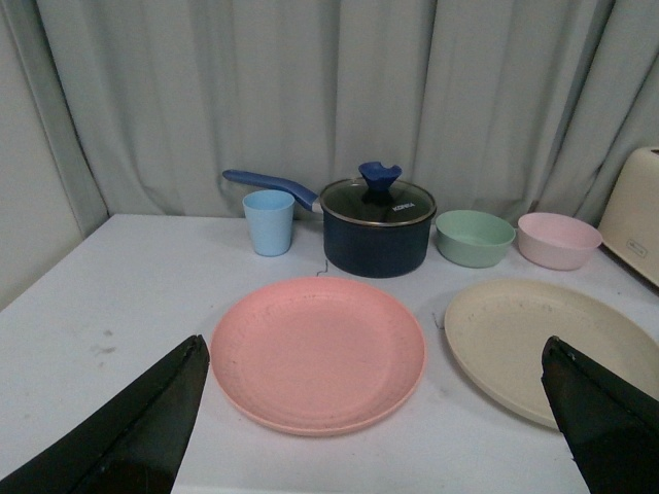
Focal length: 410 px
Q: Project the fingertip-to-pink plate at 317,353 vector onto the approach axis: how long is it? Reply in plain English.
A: The gripper's remaining advance to be level with the pink plate at 317,353 is 26.0 centimeters.
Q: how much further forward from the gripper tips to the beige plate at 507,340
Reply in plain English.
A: The beige plate at 507,340 lies ahead of the gripper tips, along the gripper axis, by 28.1 centimeters.
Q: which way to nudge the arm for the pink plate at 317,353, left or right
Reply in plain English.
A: To line up with the pink plate at 317,353, the gripper must shift left.
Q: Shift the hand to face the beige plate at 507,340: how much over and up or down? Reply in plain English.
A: Pointing the fingers straight at the beige plate at 507,340 calls for a shift of 19.7 centimeters to the right and 25.4 centimeters down.
